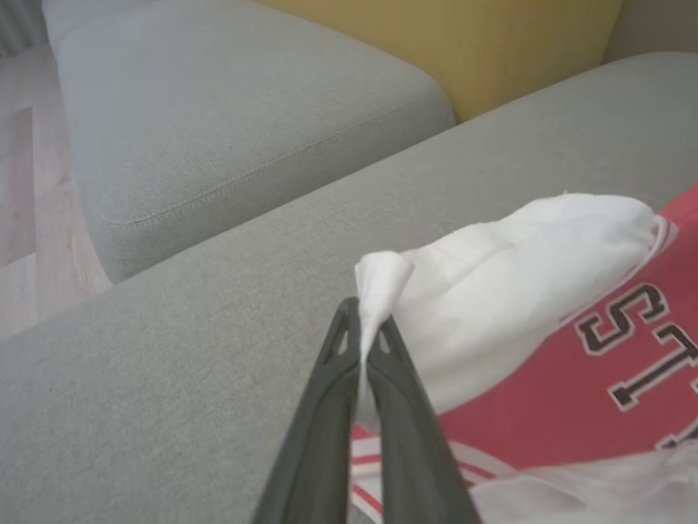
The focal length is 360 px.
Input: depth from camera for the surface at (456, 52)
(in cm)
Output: approx. 57.0 centimetres
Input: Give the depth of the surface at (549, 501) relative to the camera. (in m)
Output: approx. 0.139 metres
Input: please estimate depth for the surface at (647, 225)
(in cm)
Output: approx. 11.8 centimetres
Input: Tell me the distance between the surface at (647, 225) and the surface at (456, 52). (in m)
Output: approx. 0.559 metres
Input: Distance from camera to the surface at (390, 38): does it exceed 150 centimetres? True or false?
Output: false
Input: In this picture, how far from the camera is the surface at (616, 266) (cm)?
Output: approx. 11.6 centimetres
